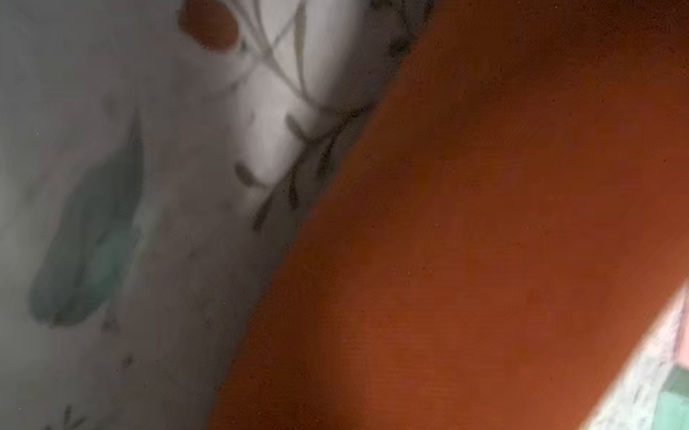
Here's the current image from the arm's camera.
What is the depth value of the point at <128, 415>? Roughly is fine. Spell it out. Seven centimetres.
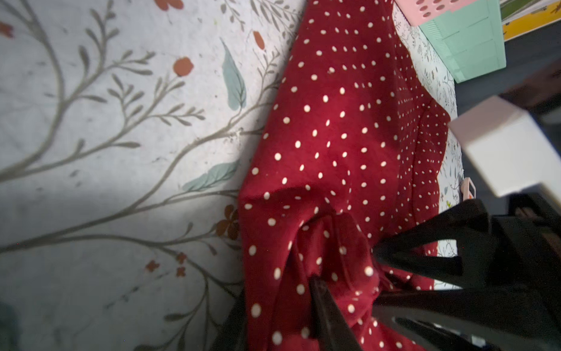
What is the depth value of the point at <370, 139>? Roughly is fine. Spell it out. Fifteen centimetres.
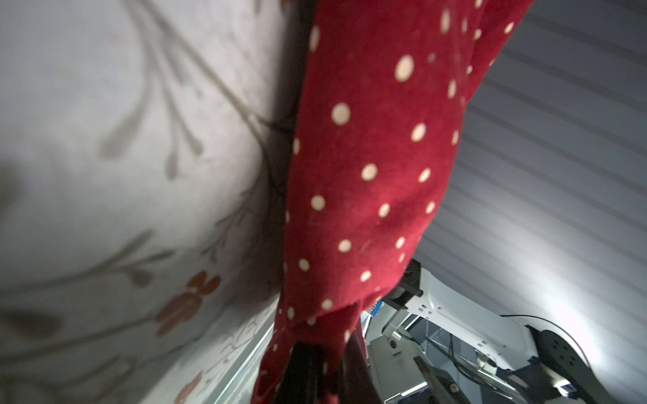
What is the depth value of the point at <580, 344>? Roughly is fine. Spell it out. Sixty centimetres.
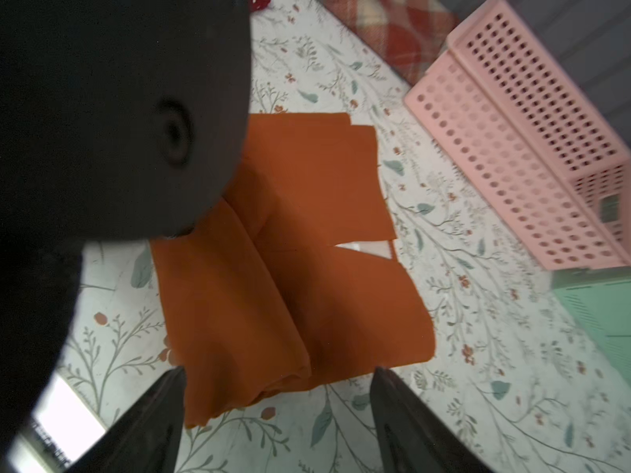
What is the depth value of the point at <546, 174>? Roughly is fine. Spell it out. Thirty-five centimetres.
